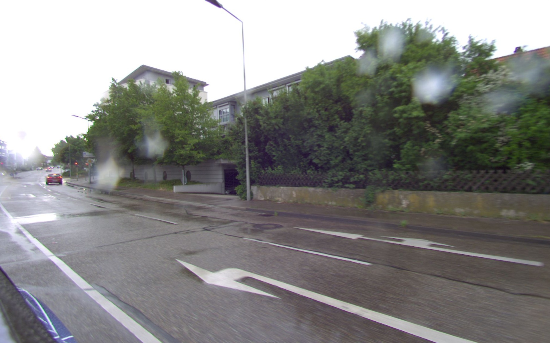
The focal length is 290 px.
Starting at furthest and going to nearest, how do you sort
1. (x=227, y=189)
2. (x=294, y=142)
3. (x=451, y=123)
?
(x=227, y=189)
(x=294, y=142)
(x=451, y=123)

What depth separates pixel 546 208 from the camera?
6.97m

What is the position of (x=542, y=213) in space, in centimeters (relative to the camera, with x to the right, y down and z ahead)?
(666, 103, 700)

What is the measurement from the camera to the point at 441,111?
29.2 ft

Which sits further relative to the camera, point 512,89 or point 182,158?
point 182,158

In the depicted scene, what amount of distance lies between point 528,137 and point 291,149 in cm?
748

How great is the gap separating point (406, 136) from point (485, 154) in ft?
7.76

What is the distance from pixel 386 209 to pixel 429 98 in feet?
11.7

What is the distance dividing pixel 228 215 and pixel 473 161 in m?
8.04

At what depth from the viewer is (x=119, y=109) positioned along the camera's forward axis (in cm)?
2373

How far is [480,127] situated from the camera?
7.39 meters

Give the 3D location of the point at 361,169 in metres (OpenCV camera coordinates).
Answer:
(3.24, -0.02, 10.23)

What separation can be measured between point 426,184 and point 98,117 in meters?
34.3

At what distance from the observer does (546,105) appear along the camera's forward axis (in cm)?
703

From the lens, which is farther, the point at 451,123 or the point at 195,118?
the point at 195,118

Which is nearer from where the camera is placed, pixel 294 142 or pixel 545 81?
pixel 545 81

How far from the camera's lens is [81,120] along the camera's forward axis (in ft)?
109

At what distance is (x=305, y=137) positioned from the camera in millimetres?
11610

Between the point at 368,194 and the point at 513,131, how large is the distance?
164 inches

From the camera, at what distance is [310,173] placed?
12.1 m

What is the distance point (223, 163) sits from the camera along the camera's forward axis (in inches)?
823

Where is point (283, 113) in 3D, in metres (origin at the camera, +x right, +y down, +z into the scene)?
(0.53, -2.36, 12.14)

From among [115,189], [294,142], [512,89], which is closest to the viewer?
[512,89]
